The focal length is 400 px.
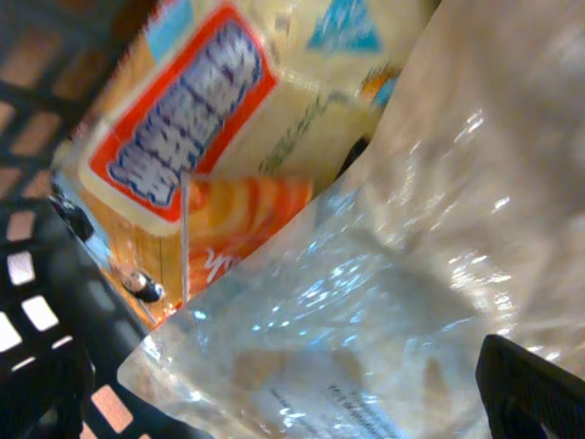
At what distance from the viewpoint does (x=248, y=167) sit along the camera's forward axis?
0.161 m

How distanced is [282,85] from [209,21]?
3.4 centimetres

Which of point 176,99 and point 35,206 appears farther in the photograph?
point 35,206

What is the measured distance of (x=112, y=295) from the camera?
9.55 inches

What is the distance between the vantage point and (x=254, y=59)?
0.147 m

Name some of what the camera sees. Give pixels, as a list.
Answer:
- clear plastic bag (385, 304)
- orange-and-yellow packet (223, 224)

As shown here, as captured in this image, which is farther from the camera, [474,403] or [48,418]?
[474,403]

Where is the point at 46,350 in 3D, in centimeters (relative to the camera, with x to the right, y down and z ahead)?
(-13.7, 7.3, 21.7)

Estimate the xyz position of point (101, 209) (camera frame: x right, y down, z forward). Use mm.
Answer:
(-78, -4, 159)

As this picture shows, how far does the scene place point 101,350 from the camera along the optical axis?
0.782 ft

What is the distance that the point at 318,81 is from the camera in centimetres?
15.4

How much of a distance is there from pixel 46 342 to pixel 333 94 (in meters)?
0.204

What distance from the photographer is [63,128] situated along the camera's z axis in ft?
0.560

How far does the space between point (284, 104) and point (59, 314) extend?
0.607ft

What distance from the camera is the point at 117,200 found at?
15.8 cm

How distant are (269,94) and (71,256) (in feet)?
0.544

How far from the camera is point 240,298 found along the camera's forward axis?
0.502ft

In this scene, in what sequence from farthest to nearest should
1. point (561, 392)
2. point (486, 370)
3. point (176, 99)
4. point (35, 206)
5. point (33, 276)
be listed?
point (33, 276), point (35, 206), point (176, 99), point (486, 370), point (561, 392)
